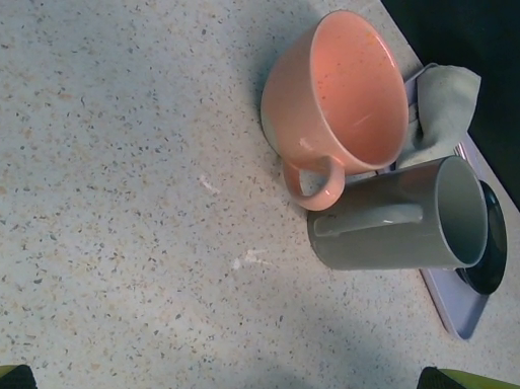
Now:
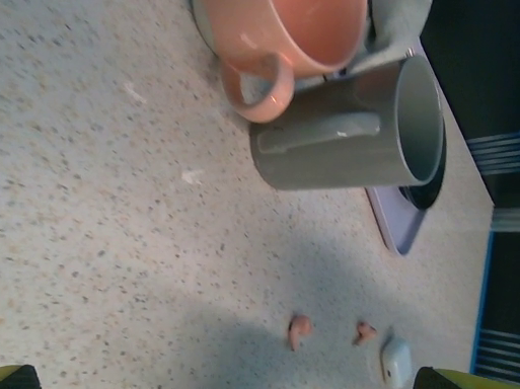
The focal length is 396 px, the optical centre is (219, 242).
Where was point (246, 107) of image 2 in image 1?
[304, 198]
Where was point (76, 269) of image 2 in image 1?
[157, 328]
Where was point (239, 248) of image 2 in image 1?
[296, 321]
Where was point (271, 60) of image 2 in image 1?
[324, 161]
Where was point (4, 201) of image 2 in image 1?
[109, 268]
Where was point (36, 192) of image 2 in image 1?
[133, 263]
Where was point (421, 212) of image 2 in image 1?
[483, 297]
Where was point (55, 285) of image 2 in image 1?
[140, 340]
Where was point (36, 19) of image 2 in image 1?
[145, 135]
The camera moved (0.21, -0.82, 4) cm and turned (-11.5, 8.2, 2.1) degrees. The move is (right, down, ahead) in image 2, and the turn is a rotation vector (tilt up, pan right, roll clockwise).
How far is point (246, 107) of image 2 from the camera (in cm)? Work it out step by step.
Same point in image 1: (304, 198)
Lens distortion: small
With the camera's turn undone = (304, 198) rotated by (11.5, -8.2, -2.1) degrees = (245, 114)
Disparity in y = 114 - 107 = 7 px, too small to triangulate
Estimated depth: about 23.2 cm
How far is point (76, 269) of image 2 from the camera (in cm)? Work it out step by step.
Same point in image 1: (157, 328)
Lens distortion: small
With the camera's turn undone = (157, 328) rotated by (11.5, -8.2, -2.1) degrees = (101, 252)
Disparity in x = 101 - 76 = 25 px
Pixels from centre = 101 - 219 = -118 px
Depth = (focal length * move right - pixels from centre * move ahead) / disparity = (396 * 0.21 - (-118) * 4) / 25 = (83.16 - (-472)) / 25 = 555.16 / 25 = 22.2 cm
